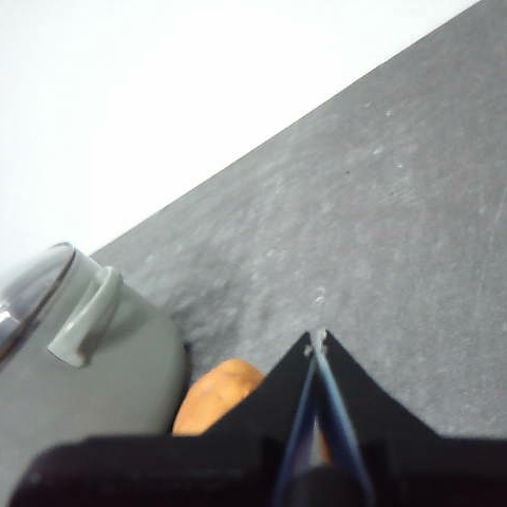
What's the move from fingertips to the potato at <214, 394>, per gripper axis, in m?
=> left by 0.054 / down by 0.091 / forward by 0.095
Vertically, in the tool's frame, how far is it from the tool tip's line to the pot at <66, 390>, in m?
=> down by 0.119
Relative to the TCP, is the pot at <66, 390> off to the right?
=> no
Given the gripper's current pointing direction, how far ahead of the fingertips is the pot at <66, 390>, in m?
=> 0.135
